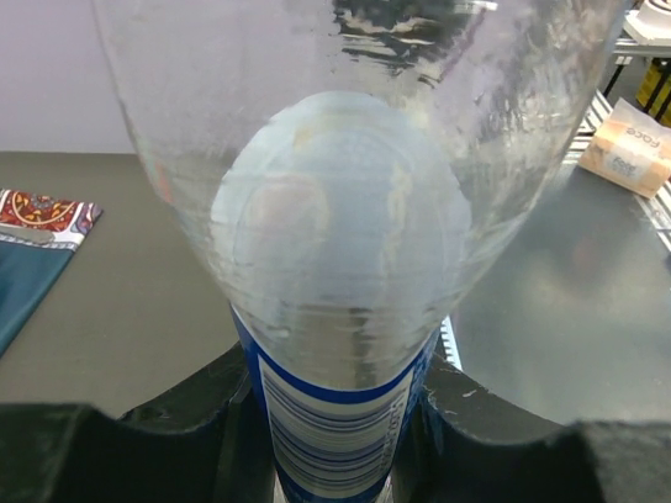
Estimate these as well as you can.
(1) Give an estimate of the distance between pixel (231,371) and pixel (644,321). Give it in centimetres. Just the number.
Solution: 71.4
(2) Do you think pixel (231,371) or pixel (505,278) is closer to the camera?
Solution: pixel (231,371)
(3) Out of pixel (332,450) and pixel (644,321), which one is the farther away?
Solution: pixel (644,321)
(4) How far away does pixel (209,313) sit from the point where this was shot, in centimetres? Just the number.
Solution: 60.9
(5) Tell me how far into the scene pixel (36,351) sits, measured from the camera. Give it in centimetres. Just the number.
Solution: 55.3
